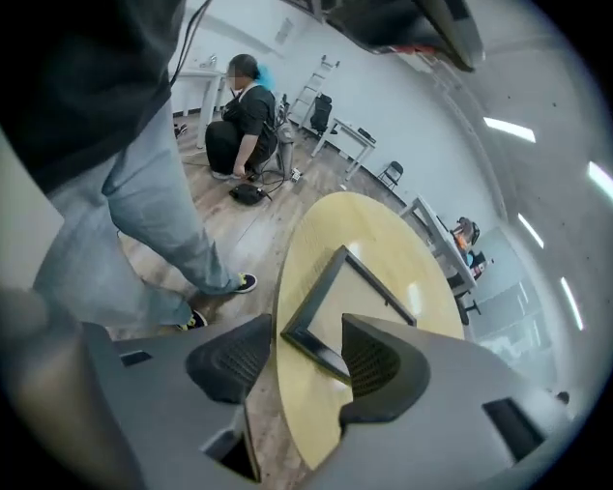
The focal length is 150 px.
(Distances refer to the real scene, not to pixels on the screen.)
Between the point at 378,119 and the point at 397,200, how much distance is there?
2.326m

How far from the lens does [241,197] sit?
1.044 meters

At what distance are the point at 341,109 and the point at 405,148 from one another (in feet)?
6.259

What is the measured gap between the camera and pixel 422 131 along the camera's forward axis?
2554mm

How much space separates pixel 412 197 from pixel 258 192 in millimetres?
4571

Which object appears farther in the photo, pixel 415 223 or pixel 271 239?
pixel 415 223

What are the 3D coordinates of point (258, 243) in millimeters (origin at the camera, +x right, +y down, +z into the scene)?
(-330, -13, 983)

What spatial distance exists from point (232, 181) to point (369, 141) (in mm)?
2117

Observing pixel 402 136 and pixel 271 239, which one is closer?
pixel 271 239

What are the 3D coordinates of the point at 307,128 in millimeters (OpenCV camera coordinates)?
(49, -3101, 3277)

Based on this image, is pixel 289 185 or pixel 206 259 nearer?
pixel 206 259

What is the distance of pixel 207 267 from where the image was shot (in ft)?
1.503

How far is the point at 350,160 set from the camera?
3.536 metres

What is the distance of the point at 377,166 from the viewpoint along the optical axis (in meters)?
3.558

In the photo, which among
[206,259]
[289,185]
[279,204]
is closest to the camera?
[206,259]

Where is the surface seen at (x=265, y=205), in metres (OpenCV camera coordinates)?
(-0.349, -0.338, 1.198)

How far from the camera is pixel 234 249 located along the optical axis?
87.2cm

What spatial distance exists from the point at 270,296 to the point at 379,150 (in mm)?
4288

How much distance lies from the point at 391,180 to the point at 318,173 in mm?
2440

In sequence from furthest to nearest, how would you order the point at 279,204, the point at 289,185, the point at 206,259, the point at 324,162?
the point at 324,162, the point at 289,185, the point at 279,204, the point at 206,259

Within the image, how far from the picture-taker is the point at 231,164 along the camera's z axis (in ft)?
3.352

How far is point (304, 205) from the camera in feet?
4.783

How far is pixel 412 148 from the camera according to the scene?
2.921 m
